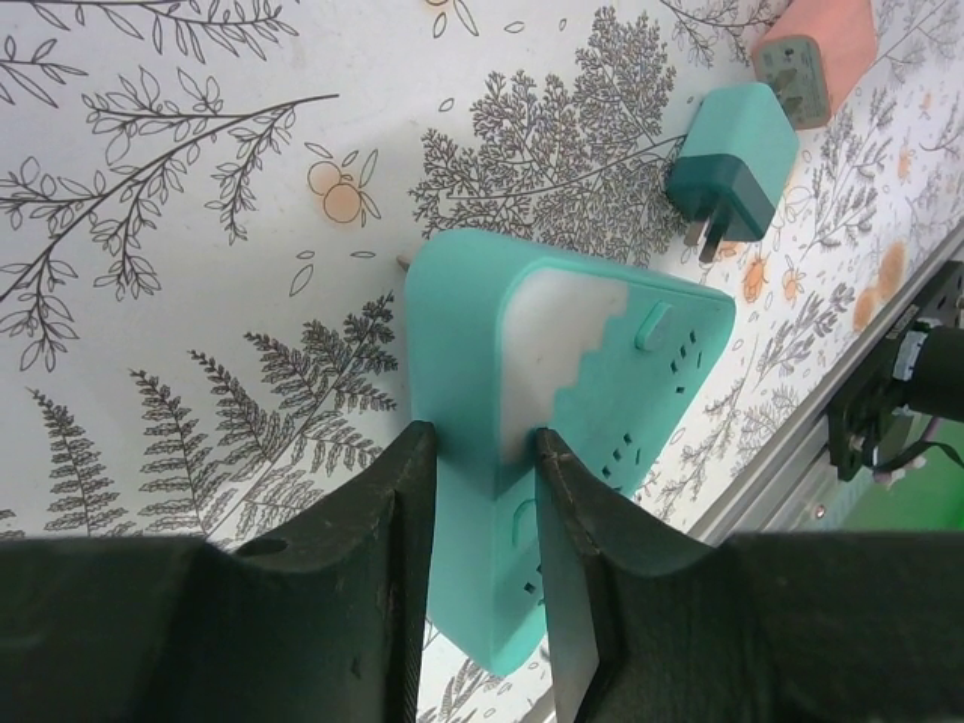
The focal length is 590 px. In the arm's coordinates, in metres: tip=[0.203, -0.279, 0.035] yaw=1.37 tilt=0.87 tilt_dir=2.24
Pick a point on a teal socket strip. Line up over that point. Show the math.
Teal socket strip: at (574, 377)
Spot straight below the gripper: (481, 437)
Error right in the picture ~ 0.020 m
Error up in the picture ~ 0.015 m
Picture right, in the arm's axes = (cos(yaw), sin(yaw)) = (cos(1.37), sin(1.37)) = (0.199, 0.980)
Picture up, in the arm's axes = (-sin(yaw), cos(yaw)) = (-0.980, 0.199)
Move = error right * picture right + error up * picture up = 0.020 * (0.199, 0.980) + 0.015 * (-0.980, 0.199) = (-0.011, 0.023) m
Target = tip + move = (0.203, -0.279) + (-0.011, 0.023) = (0.192, -0.256) m
Length of the move = sqrt((-0.011)**2 + 0.023**2) = 0.025 m
Lined up to begin with (within 0.02 m)? 0.025 >= 0.02, so no
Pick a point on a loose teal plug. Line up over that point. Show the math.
Loose teal plug: at (731, 158)
Spot straight below the gripper: (481, 437)
Error right in the picture ~ 0.115 m
Error up in the picture ~ 0.075 m
Picture right, in the arm's axes = (cos(yaw), sin(yaw)) = (cos(1.37), sin(1.37)) = (0.199, 0.980)
Picture up, in the arm's axes = (-sin(yaw), cos(yaw)) = (-0.980, 0.199)
Move = error right * picture right + error up * picture up = 0.115 * (0.199, 0.980) + 0.075 * (-0.980, 0.199) = (-0.051, 0.128) m
Target = tip + move = (0.203, -0.279) + (-0.051, 0.128) = (0.152, -0.151) m
Length of the move = sqrt((-0.051)**2 + 0.128**2) = 0.138 m
Lined up to begin with (within 0.02 m)? 0.138 >= 0.02, so no
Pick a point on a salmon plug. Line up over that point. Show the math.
Salmon plug: at (812, 53)
Spot straight below the gripper: (481, 437)
Error right in the picture ~ 0.165 m
Error up in the picture ~ 0.115 m
Picture right, in the arm's axes = (cos(yaw), sin(yaw)) = (cos(1.37), sin(1.37)) = (0.199, 0.980)
Picture up, in the arm's axes = (-sin(yaw), cos(yaw)) = (-0.980, 0.199)
Move = error right * picture right + error up * picture up = 0.165 * (0.199, 0.980) + 0.115 * (-0.980, 0.199) = (-0.080, 0.185) m
Target = tip + move = (0.203, -0.279) + (-0.080, 0.185) = (0.123, -0.094) m
Length of the move = sqrt((-0.080)**2 + 0.185**2) = 0.202 m
Lined up to begin with (within 0.02 m)? 0.202 >= 0.02, so no
